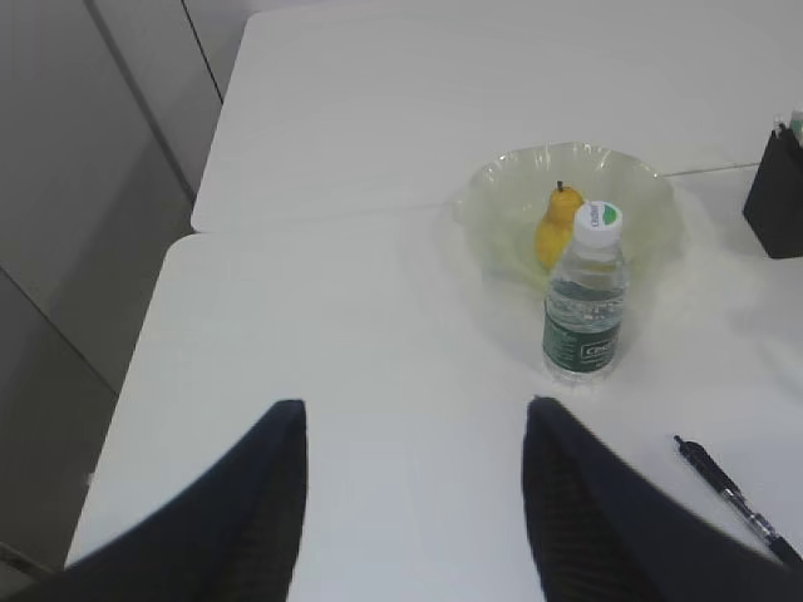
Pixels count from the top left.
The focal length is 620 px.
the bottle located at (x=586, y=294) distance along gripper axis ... 319 mm
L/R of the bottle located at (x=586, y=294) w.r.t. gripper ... right
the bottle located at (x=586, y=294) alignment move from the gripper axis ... right 131 mm / down 99 mm
